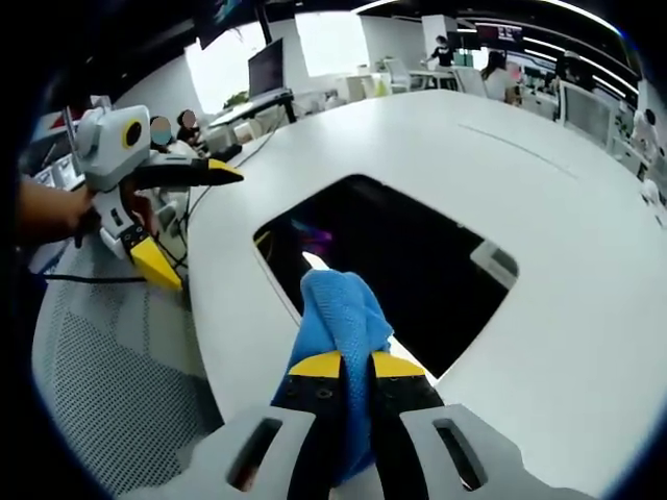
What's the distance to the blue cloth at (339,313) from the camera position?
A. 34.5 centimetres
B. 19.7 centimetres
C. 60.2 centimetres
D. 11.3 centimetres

D

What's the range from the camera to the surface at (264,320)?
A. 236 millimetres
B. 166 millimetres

B

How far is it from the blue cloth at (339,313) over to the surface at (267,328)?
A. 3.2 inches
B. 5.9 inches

A

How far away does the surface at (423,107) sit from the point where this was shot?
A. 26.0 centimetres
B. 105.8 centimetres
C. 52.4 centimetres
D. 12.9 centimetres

C

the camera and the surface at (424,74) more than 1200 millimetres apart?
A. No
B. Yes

B

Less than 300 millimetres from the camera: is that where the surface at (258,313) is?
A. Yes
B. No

A

